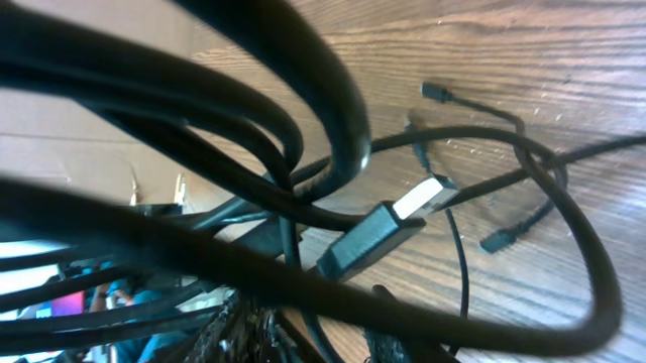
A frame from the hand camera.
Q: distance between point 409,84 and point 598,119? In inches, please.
5.4 in
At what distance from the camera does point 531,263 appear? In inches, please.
8.2 in
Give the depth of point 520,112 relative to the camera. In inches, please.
8.4 in
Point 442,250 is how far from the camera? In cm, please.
25.9 cm
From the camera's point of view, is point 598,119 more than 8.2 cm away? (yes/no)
Yes
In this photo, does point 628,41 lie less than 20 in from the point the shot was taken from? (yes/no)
Yes
